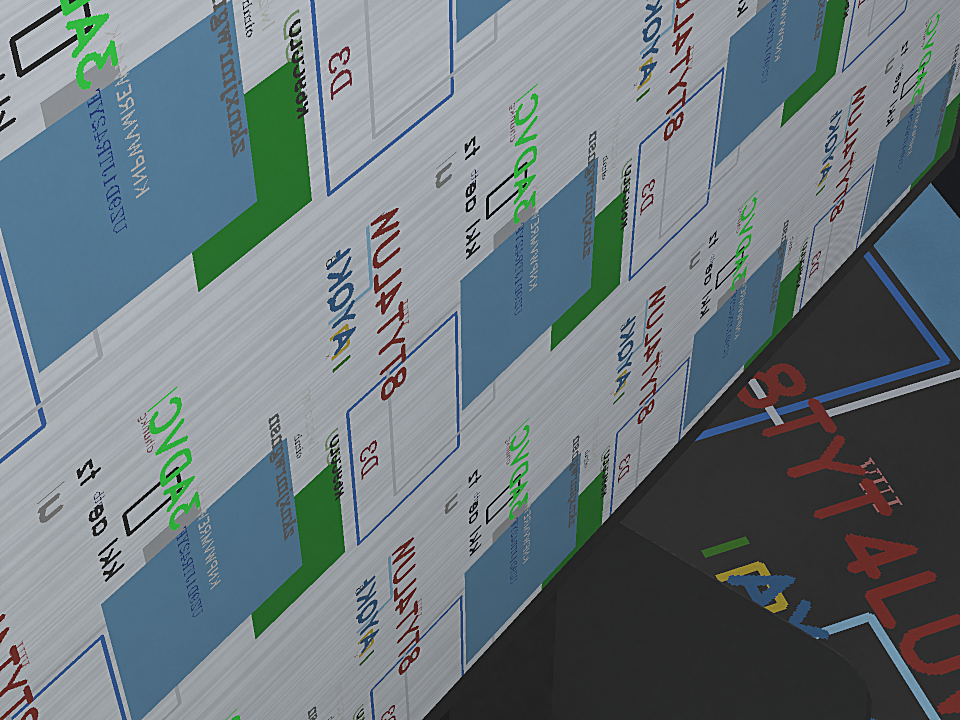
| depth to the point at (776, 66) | 50.5 centimetres |
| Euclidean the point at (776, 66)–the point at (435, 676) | 19.2 centimetres |
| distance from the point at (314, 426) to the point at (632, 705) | 28.8 centimetres |
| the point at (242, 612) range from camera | 40.2 centimetres |
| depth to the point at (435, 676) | 51.1 centimetres |
